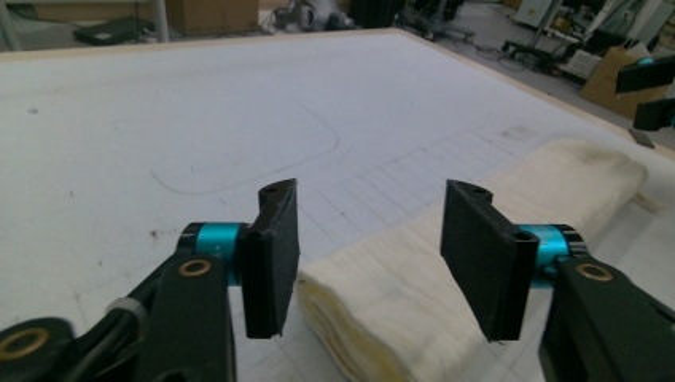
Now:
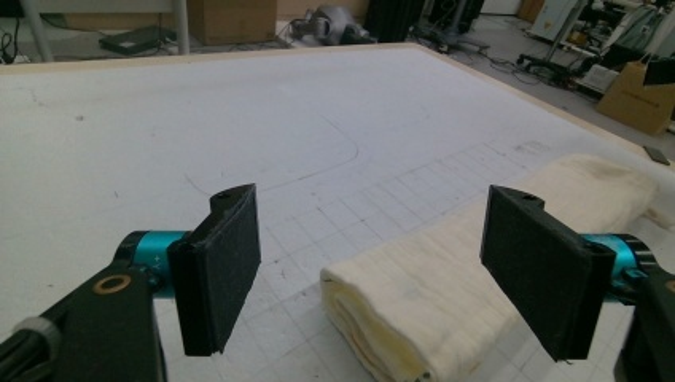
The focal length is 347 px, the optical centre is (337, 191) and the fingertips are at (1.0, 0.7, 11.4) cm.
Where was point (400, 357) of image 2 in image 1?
[380, 364]
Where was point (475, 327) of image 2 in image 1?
[461, 327]
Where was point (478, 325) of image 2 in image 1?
[464, 325]
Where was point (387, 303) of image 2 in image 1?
[365, 306]
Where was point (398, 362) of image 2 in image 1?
[378, 369]
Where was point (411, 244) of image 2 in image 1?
[393, 238]
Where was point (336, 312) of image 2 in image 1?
[313, 315]
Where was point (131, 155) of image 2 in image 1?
[90, 150]
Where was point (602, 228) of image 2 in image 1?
[592, 214]
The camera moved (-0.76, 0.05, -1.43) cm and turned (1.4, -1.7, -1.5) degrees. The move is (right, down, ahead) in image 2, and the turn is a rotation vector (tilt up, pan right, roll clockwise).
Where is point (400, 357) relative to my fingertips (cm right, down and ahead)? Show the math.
Same point in image 1: (380, 364)
Lens distortion: small
With the camera's turn undone = (380, 364) rotated by (-1.4, 1.7, 1.5) degrees = (386, 377)
Parallax in y = 377 − 357 = 20 px
Pixels from centre = 377 − 191 = 186 px
Depth = (focal length × move down − pixels from centre × move ahead) / parallax = (347 × 0.05 − 186 × (-1.43)) / 20 = (17.35 − (-265.98)) / 20 = 283.33 / 20 = 14.2 cm
Right of the camera = (x − centre x) × depth / focal length = (400 − 337) × 14.2 / 347 = 2.6 cm
Down from the camera = (y − centre y) × depth / focal length = (357 − 191) × 14.2 / 347 = 6.8 cm
From the fingertips = (right, down, depth) − fingertips = (2.6, 6.8, 14.2) − (1.0, 0.7, 11.4) = (1.6, 6.1, 2.8) cm
Between the fingers? no
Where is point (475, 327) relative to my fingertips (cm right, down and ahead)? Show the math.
Same point in image 1: (461, 327)
Lens distortion: small
With the camera's turn undone = (461, 327) rotated by (-1.4, 1.7, 1.5) degrees = (470, 342)
Parallax in y = 342 − 327 = 15 px
Pixels from centre = 342 − 191 = 151 px
Depth = (focal length × move down − pixels from centre × move ahead) / parallax = (347 × 0.05 − 151 × (-1.43)) / 15 = (17.35 − (-215.93)) / 15 = 233.28 / 15 = 15.6 cm
Right of the camera = (x − centre x) × depth / focal length = (475 − 337) × 15.6 / 347 = 6.2 cm
Down from the camera = (y − centre y) × depth / focal length = (327 − 191) × 15.6 / 347 = 6.1 cm
From the fingertips = (right, down, depth) − fingertips = (6.2, 6.1, 15.6) − (1.0, 0.7, 11.4) = (5.2, 5.4, 4.2) cm
Between the fingers? no
